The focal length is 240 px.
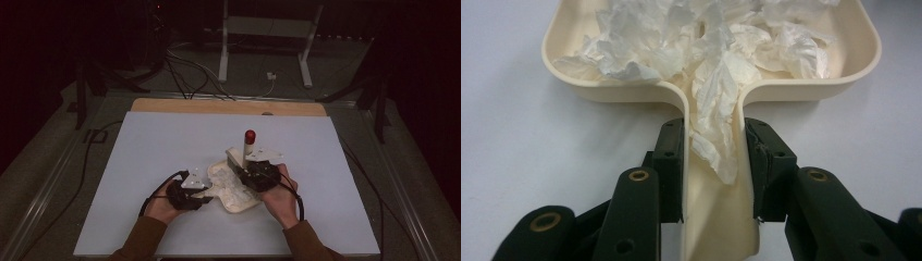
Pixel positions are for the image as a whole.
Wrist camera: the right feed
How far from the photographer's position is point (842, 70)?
0.124m

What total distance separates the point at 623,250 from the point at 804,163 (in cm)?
11.5

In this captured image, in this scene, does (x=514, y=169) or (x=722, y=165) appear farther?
(x=514, y=169)

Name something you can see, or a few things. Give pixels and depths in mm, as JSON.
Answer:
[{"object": "dustpan", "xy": [836, 60], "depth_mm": 127}]

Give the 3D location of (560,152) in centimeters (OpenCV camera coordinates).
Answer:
(-7.6, 1.3, 13.6)

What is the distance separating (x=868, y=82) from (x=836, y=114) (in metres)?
0.038

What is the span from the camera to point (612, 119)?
0.146m

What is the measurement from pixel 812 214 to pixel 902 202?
0.357ft

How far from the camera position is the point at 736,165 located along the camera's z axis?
0.286 ft

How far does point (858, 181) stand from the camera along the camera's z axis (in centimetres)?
12.8

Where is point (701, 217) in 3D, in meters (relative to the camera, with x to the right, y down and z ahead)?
(0.004, 0.030, 0.082)

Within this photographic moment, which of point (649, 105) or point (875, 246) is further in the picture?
point (649, 105)

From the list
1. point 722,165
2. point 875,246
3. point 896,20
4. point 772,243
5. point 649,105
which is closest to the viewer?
point 875,246

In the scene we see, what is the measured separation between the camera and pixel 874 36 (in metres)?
0.110

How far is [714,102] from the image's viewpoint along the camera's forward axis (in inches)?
3.63

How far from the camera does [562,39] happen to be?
125 mm

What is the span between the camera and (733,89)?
0.095 metres

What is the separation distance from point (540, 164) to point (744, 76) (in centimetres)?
12.1
